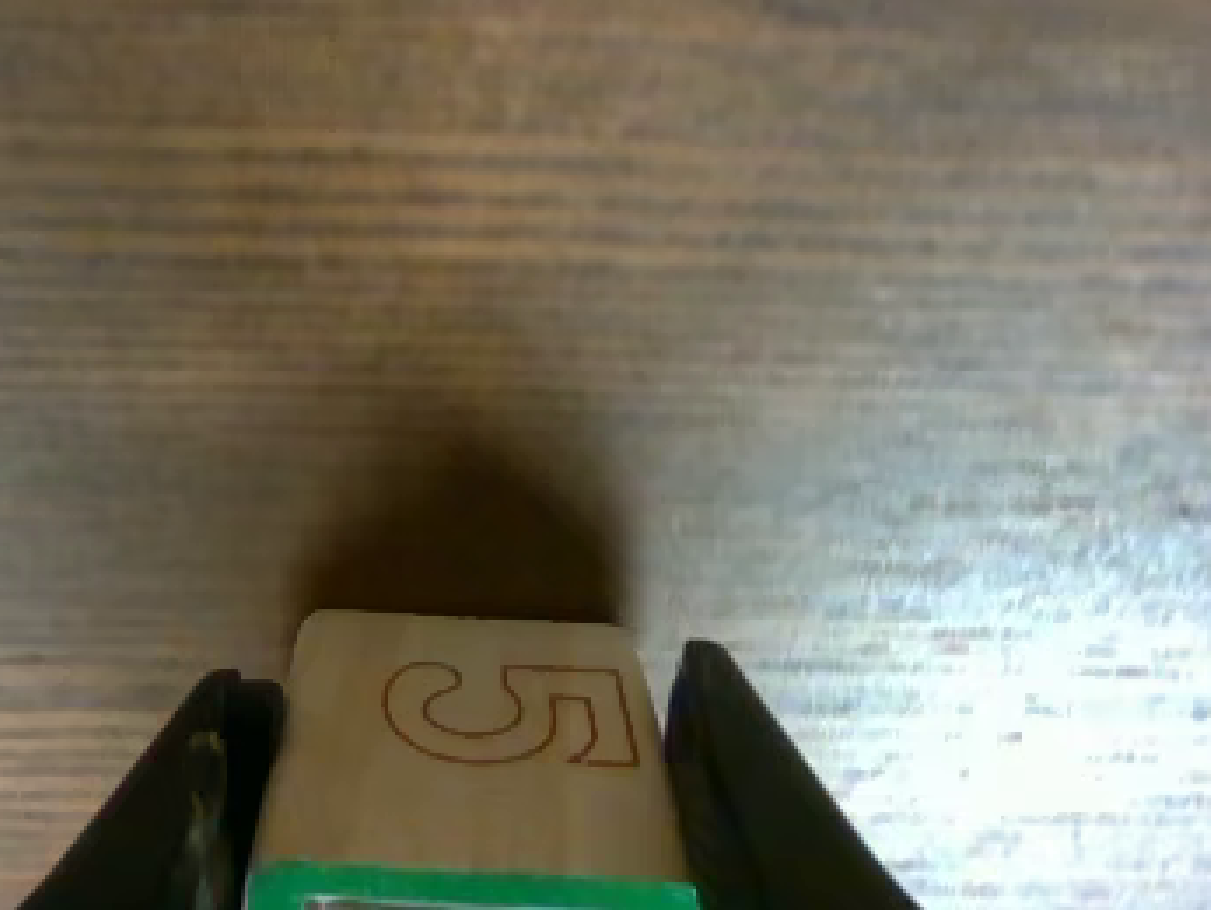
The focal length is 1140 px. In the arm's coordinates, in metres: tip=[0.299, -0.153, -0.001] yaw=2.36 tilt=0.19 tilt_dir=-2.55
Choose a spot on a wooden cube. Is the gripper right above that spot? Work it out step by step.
Wooden cube: at (474, 817)
Where the gripper would land: (428, 731)
Offset right in the picture ≈ 0.003 m
Offset up in the picture ≈ 0.007 m (measured in the arm's xy plane; from this camera angle, the point appears below the landing spot)
Picture right, in the arm's axes = (cos(yaw), sin(yaw)) = (cos(2.36), sin(2.36)) = (-0.710, 0.704)
Picture up, in the arm's axes = (-sin(yaw), cos(yaw)) = (-0.704, -0.710)
Move = offset right * picture right + offset up * picture up = 0.003 * (-0.710, 0.704) + 0.007 * (-0.704, -0.710) = (-0.007, -0.003) m
New position = tip + move = (0.299, -0.153) + (-0.007, -0.003) = (0.292, -0.156) m
Length of the move = sqrt((-0.007)^2 + (-0.003)^2) = 0.008 m
Lined up (within 0.02 m)? 0.008 < 0.02, so yes
